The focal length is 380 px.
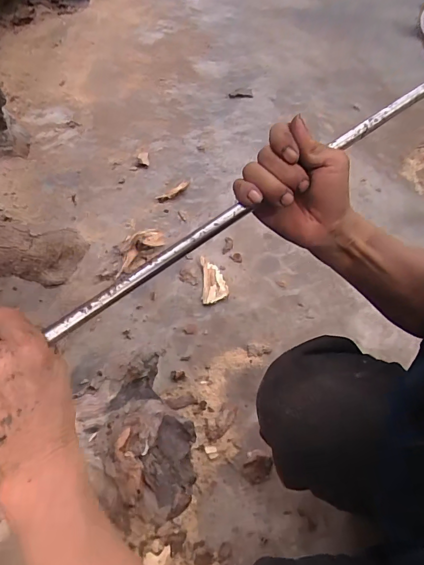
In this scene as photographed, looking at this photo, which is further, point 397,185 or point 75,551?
point 397,185

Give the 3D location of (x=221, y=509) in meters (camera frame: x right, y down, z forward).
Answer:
(0.016, 0.398, 0.672)

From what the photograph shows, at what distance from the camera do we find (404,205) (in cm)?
117.3

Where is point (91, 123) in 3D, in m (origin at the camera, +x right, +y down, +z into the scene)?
(-0.477, -0.631, 1.520)

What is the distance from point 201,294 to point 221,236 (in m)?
0.202

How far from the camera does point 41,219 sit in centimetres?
116.9

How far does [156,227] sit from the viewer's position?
44.23 inches

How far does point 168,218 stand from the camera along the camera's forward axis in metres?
1.139

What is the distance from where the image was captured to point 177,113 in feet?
5.191

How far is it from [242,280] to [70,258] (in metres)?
0.487

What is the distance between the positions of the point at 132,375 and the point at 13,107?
1.606m

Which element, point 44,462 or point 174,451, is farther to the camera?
point 174,451

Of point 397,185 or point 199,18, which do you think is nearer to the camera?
point 397,185

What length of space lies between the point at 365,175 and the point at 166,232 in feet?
2.117

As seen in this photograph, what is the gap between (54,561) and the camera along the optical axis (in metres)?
0.248

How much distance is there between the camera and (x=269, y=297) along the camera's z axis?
3.121 ft

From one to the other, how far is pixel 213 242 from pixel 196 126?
649 millimetres

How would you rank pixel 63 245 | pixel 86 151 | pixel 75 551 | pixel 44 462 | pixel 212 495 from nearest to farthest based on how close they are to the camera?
pixel 75 551 < pixel 44 462 < pixel 63 245 < pixel 212 495 < pixel 86 151

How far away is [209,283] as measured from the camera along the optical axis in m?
0.958

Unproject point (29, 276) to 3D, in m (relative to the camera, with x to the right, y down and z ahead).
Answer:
(-0.268, -0.008, 0.563)

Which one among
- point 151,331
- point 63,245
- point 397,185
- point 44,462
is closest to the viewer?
point 44,462

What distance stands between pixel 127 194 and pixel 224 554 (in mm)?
983

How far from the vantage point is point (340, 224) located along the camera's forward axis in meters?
0.395
